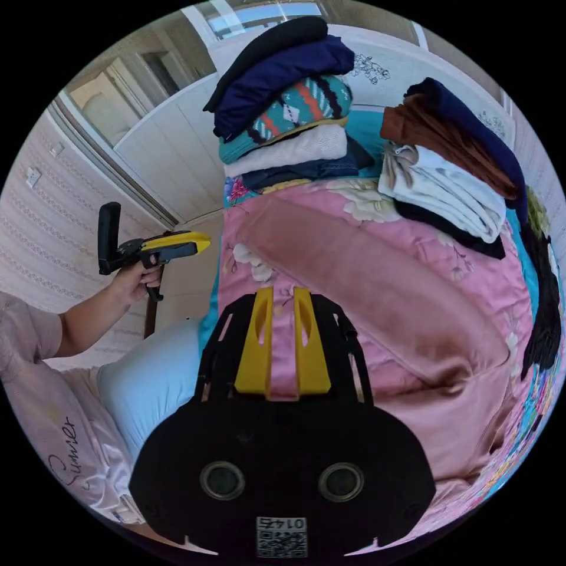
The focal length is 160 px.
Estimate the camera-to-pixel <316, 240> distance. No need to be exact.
approx. 33 cm
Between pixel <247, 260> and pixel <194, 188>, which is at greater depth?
pixel <194, 188>
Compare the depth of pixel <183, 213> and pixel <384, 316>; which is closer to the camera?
pixel <384, 316>
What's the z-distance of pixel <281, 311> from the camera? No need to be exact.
approx. 32 cm
